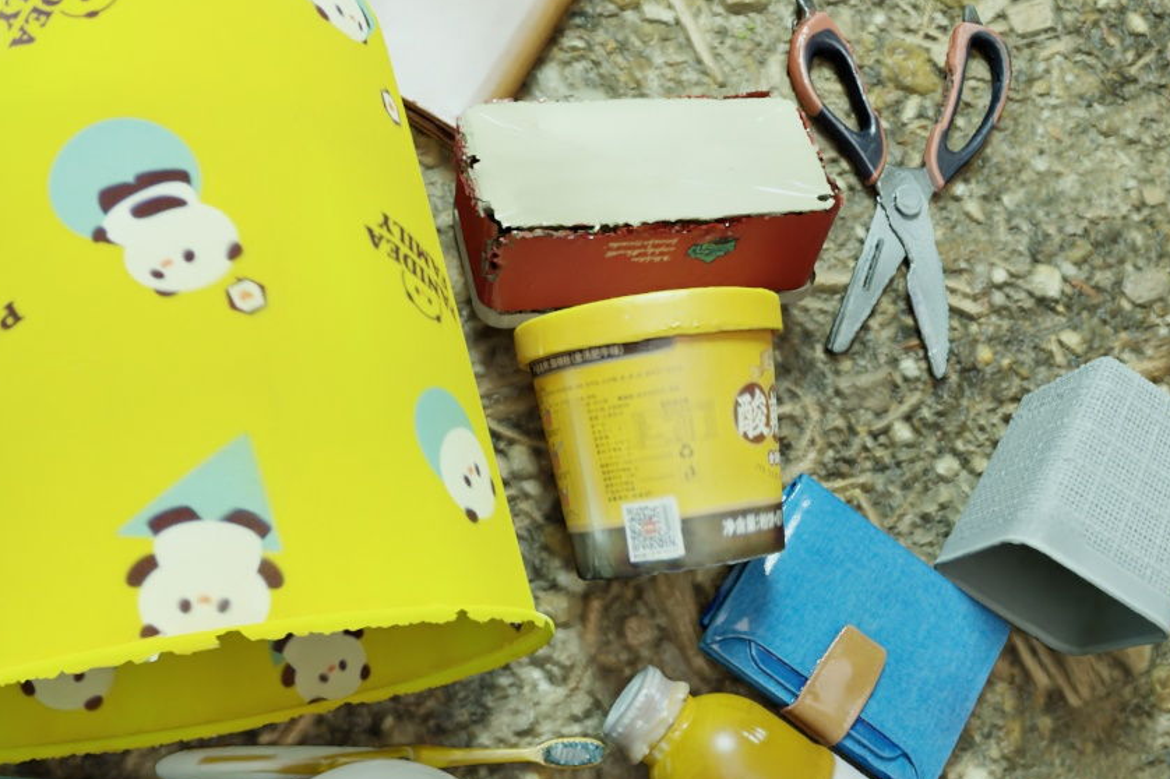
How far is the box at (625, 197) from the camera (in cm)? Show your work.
Edges: (455, 217), (842, 205)
True size ≈ 17.8 cm
Size in the image = √((842 − 455)² + (217 − 205)²) = 387 px
Focal length ≈ 1280 px
Distance = focal length × true size / size in the image = 1280 × 17.8 / 387 = 58.9 cm
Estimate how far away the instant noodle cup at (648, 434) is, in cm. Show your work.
Edges: (648, 293), (648, 574)
True size ≈ 12.4 cm
Size in the image = 574 − 293 = 281 px
Distance = focal length × true size / size in the image = 1280 × 12.4 / 281 = 56.5 cm
